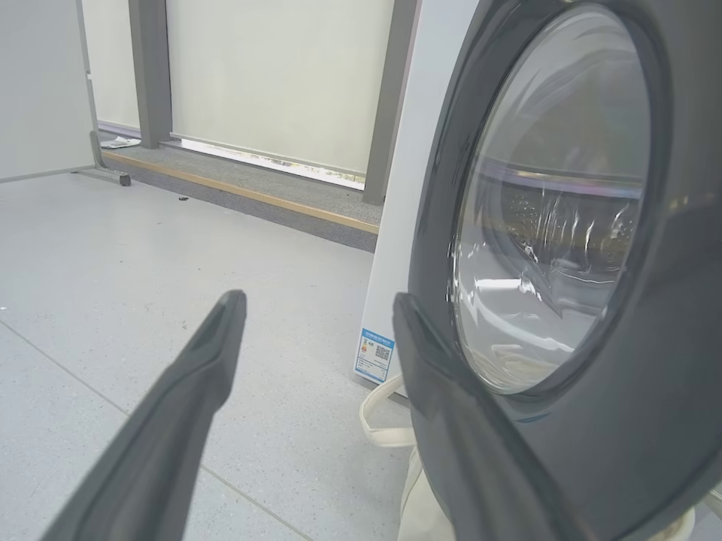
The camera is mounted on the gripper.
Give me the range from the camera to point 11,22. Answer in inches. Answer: 42.3 inches
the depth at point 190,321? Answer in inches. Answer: 33.2 inches
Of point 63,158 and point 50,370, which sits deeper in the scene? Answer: point 63,158
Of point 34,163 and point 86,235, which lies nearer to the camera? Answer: point 86,235
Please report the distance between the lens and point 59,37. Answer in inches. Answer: 47.5 inches
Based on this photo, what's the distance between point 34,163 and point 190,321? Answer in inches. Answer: 45.0 inches
